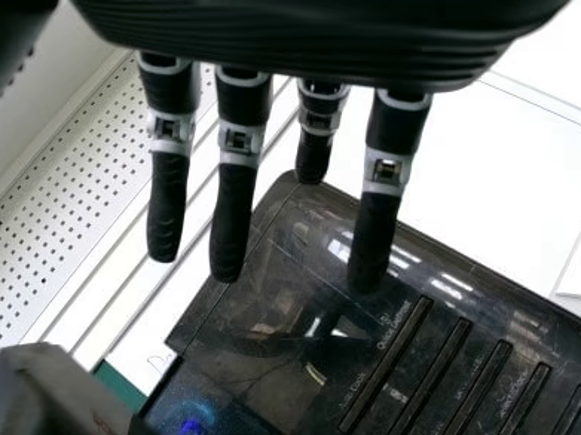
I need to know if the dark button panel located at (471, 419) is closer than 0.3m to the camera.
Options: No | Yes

Yes

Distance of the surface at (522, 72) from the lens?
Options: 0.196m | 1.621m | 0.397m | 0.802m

0.802m

